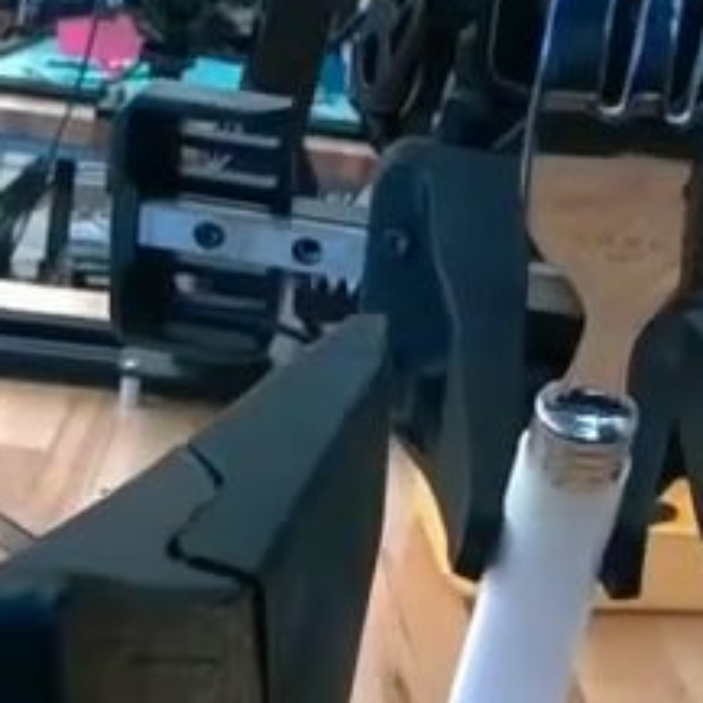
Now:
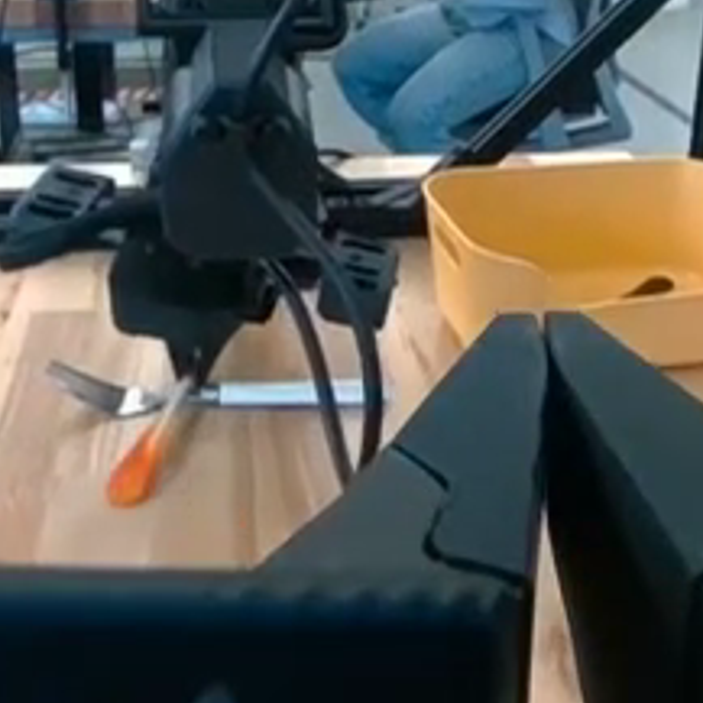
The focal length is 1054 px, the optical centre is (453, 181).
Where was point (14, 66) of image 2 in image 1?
[72, 181]
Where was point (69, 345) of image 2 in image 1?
[13, 486]
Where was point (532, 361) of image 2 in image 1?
on the gripper
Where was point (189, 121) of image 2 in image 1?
moved
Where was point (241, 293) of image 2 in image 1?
hidden
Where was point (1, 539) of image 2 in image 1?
out of view
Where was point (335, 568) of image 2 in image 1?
on the gripper
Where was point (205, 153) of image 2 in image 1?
moved
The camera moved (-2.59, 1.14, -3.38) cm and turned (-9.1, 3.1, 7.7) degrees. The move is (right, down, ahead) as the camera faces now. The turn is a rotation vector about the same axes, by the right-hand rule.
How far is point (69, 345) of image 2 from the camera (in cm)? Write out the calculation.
In image 1: (13, 486)
Lens distortion: small
Without the rotation = (13, 486) rotated by (9.1, -3.1, -7.7) degrees = (-4, 375)
Disparity in x = -4 - 69 = -73 px
Pixels from centre = -4 - 453 = -457 px
Depth = (focal length · move right - pixels from centre · move ahead) / disparity = (1054 · (-2.59) - (-457) · (-3.38)) / (-73) = (-2729.86 - 1544.66) / (-73) = -4274.52 / (-73) = 58.6 cm
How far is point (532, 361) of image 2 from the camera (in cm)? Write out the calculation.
In image 1: it moves with the camera, so can't triangulate
Depth ≈ 9.1 cm
